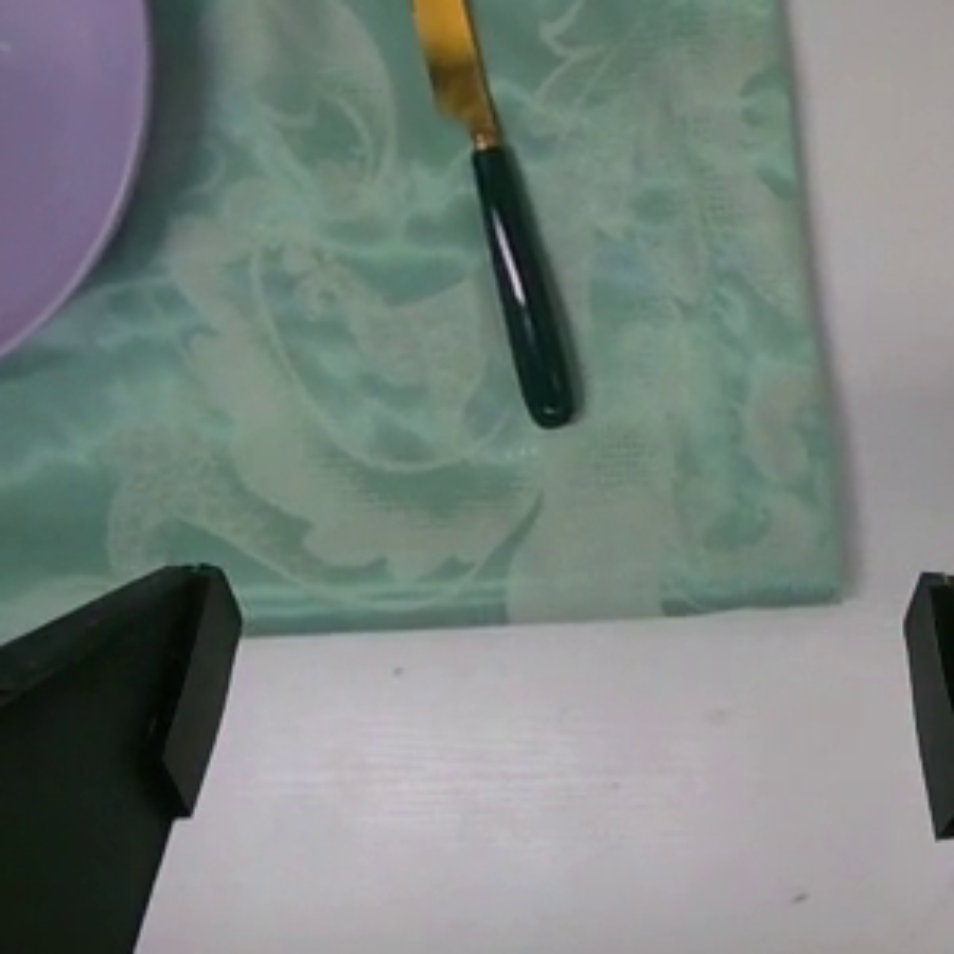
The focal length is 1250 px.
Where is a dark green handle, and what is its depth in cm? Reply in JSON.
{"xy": [532, 319], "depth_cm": 35.3}
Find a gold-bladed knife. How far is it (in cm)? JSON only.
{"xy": [446, 36], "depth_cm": 35.0}
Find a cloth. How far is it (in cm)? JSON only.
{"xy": [271, 399], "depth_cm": 37.8}
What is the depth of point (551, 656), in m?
0.38
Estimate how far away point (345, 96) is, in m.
0.36
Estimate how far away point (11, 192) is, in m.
0.38
